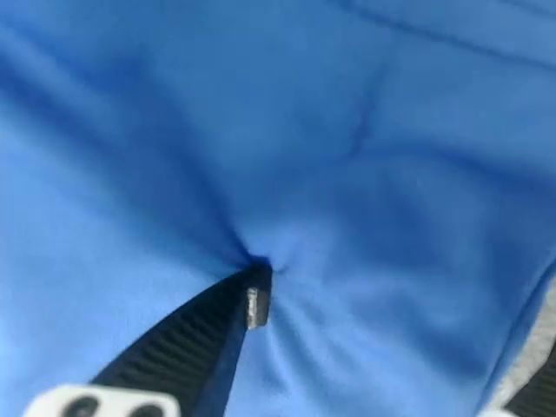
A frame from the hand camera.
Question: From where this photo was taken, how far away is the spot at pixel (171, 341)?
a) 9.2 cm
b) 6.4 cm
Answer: a) 9.2 cm

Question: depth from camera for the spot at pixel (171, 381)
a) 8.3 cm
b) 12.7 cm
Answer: a) 8.3 cm

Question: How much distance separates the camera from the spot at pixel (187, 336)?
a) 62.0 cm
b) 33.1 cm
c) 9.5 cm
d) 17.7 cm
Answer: c) 9.5 cm

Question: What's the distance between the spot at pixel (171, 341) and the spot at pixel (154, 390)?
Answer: 1.3 cm

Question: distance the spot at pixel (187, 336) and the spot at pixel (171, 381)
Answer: 1.3 cm

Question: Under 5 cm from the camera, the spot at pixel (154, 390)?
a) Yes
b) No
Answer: b) No

